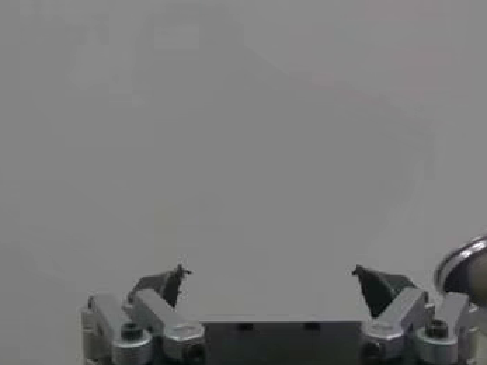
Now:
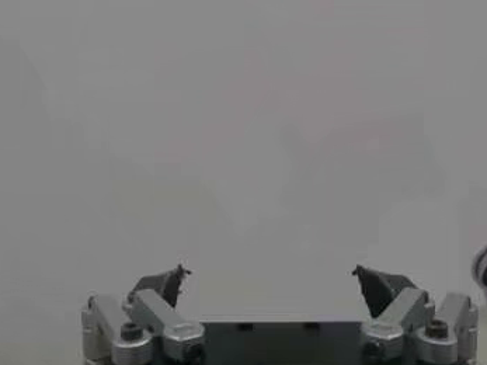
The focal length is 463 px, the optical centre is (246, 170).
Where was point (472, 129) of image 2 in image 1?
[443, 139]
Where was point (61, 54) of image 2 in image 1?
[43, 58]
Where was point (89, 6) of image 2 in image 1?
[71, 11]
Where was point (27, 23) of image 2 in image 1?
[10, 26]
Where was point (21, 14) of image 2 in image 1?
[4, 18]
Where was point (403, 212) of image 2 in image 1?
[377, 218]
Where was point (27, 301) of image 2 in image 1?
[7, 301]
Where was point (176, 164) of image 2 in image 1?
[156, 169]
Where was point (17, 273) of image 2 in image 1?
out of view
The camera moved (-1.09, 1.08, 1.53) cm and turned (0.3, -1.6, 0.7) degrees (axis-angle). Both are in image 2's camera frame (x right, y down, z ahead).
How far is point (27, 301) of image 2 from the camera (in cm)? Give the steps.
In image 1: (7, 301)
Lens distortion: small
Without the rotation = (7, 301) rotated by (-0.3, 1.6, -0.7) degrees = (24, 305)
Shift in y = 305 - 301 = 4 px, too small to triangulate
Depth by eye ≈ 66.9 cm
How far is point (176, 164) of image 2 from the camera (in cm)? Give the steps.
In image 1: (156, 169)
Lens distortion: small
Without the rotation = (156, 169) rotated by (-0.3, 1.6, -0.7) degrees = (169, 172)
Shift in y = 172 - 164 = 8 px, too small to triangulate
Depth by eye ≈ 64.5 cm
